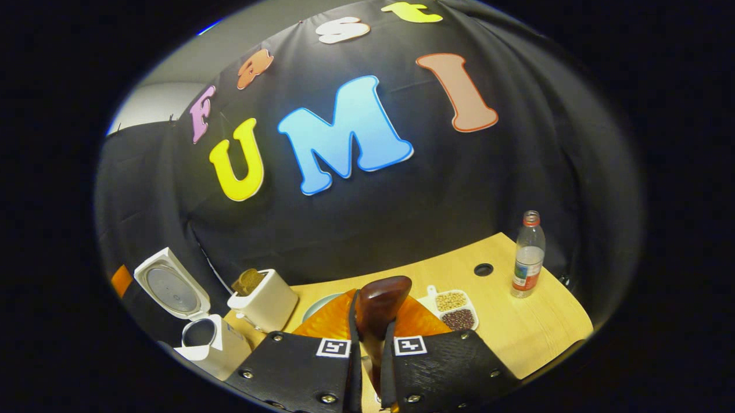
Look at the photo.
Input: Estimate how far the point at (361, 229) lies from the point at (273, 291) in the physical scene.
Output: ~34.9 centimeters
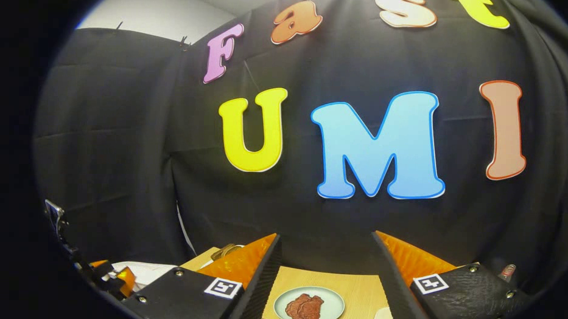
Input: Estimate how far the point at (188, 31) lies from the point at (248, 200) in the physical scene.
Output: ~149.1 centimeters
